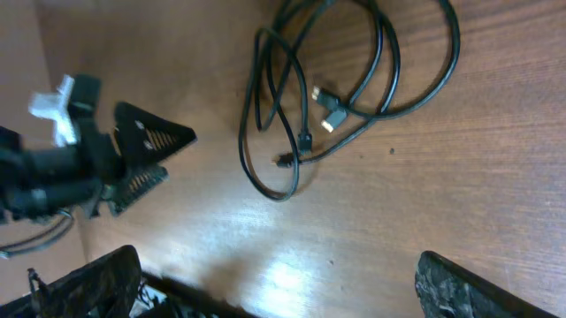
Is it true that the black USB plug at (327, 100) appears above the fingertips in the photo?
Yes.
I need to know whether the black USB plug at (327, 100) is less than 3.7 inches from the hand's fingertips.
No.
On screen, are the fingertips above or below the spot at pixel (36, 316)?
Above.
